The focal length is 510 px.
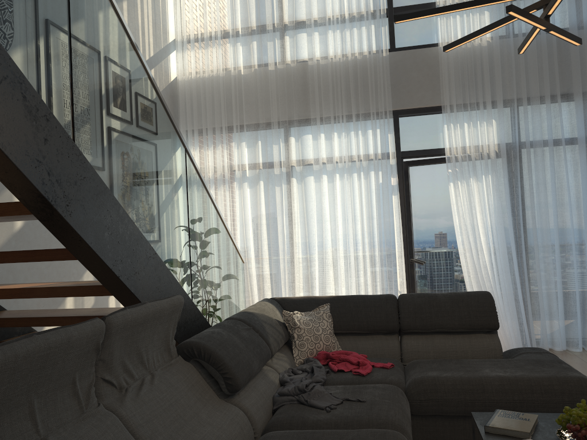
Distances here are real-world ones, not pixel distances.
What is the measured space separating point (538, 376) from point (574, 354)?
243cm

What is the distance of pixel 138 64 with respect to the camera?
241cm

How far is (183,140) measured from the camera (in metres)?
2.88

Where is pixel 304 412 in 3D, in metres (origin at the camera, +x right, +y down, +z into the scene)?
(0.05, 0.89, 2.35)

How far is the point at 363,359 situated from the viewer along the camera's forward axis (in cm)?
308

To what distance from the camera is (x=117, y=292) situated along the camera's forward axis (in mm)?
2149

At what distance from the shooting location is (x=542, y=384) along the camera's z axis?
2638mm

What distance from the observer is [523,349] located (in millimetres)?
3388

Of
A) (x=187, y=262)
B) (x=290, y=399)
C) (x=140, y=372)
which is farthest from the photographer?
(x=187, y=262)

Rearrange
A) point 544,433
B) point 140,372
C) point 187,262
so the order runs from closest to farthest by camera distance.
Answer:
point 140,372
point 544,433
point 187,262

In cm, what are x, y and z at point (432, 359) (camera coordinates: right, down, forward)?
(88, 88, 322)

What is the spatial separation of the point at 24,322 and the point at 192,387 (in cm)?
111

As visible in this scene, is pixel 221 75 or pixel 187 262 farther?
pixel 221 75

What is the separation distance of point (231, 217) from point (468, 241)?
240 centimetres

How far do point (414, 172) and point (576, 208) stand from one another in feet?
5.27

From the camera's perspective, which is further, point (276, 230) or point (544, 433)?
point (276, 230)

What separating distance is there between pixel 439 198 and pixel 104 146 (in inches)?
162

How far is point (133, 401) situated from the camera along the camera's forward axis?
1.77 metres

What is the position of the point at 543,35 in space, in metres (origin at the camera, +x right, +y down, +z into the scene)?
(2.41, -1.78, 4.89)

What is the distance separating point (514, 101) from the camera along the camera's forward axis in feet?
16.1

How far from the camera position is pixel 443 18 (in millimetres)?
5064

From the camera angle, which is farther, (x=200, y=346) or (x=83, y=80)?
(x=200, y=346)

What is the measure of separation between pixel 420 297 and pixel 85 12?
2705 millimetres
